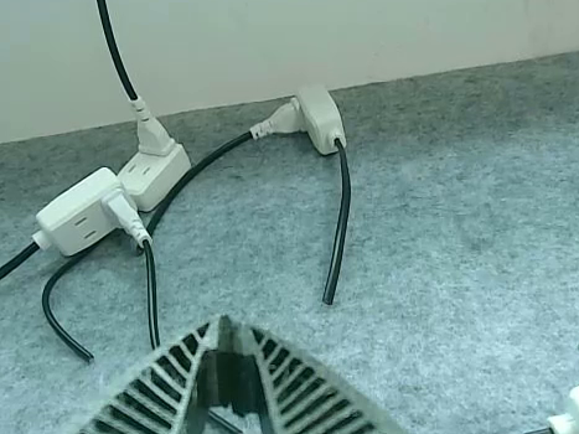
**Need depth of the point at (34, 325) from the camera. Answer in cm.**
28.4 centimeters

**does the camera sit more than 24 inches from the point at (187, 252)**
No

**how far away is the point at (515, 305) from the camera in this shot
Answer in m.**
0.252 meters

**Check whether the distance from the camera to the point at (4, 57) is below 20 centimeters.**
No

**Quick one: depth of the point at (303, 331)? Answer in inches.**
10.1 inches

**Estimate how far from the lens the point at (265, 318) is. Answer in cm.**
26.6 centimeters

